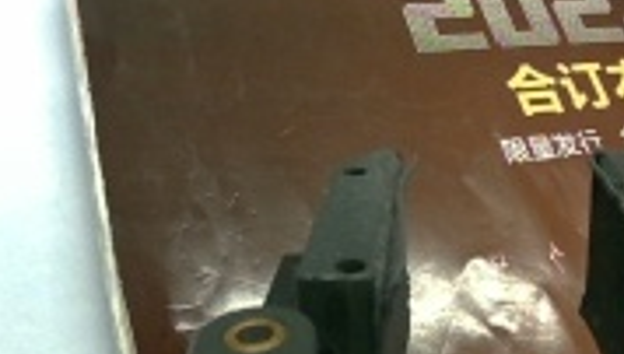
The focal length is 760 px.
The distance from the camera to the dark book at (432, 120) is 15.7 centimeters.
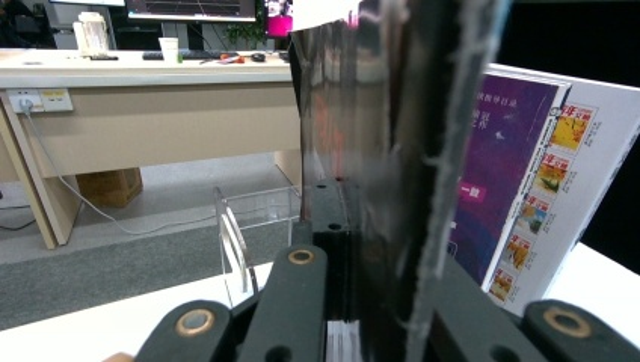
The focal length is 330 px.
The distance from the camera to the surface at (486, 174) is 20.9 centimeters.
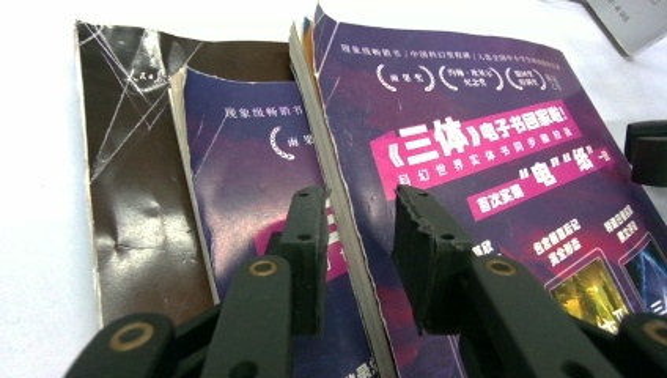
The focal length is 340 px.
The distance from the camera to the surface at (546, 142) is 16.9 centimeters.
